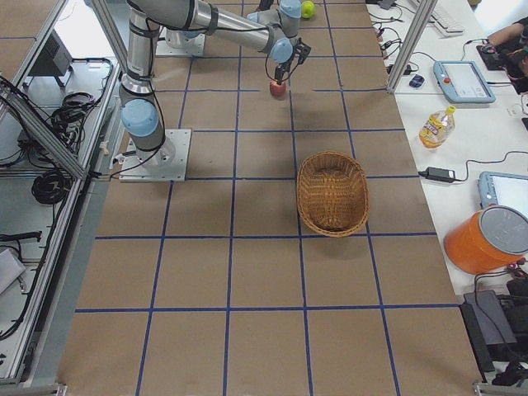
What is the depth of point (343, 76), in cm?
146.2
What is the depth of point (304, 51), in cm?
117.6
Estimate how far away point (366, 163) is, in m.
1.214
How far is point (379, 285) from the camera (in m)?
0.977
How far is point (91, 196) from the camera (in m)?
2.068
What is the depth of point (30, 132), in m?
1.578
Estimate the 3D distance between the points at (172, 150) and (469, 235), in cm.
108.0
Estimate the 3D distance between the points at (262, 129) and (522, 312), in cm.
106.7
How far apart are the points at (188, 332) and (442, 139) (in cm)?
128.1
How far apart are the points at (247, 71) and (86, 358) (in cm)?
131.3
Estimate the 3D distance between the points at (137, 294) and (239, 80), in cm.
103.0
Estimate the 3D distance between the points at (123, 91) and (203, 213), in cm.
51.6
